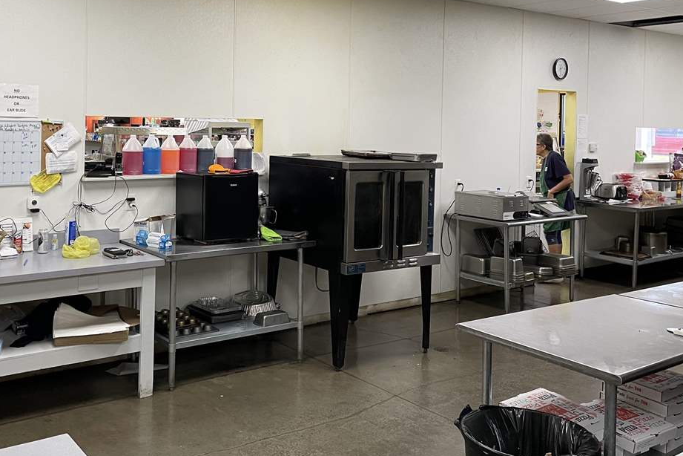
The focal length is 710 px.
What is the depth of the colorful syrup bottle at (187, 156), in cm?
551.1
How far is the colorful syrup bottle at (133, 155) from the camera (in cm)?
525.6
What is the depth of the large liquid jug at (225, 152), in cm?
562.5
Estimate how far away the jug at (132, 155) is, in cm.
525.6
